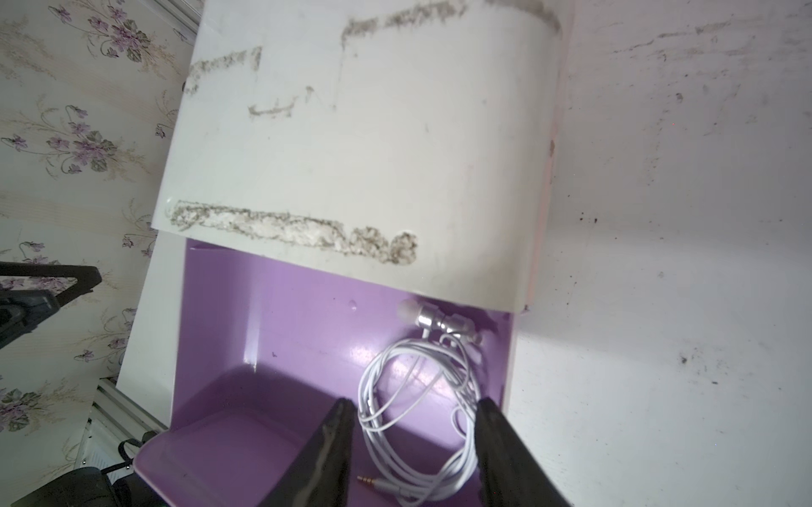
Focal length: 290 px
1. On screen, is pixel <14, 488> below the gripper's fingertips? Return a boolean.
True.
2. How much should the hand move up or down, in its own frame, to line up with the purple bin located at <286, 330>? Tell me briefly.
Go 1.9 in down.
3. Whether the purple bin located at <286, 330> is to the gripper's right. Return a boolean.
False
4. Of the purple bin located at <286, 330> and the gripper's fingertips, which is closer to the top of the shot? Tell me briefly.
The purple bin located at <286, 330> is nearer the top of the shot than the gripper's fingertips.
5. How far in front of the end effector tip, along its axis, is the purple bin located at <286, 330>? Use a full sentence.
Measured along the approach axis, the fingertips are short of the purple bin located at <286, 330> by 3.7 in.
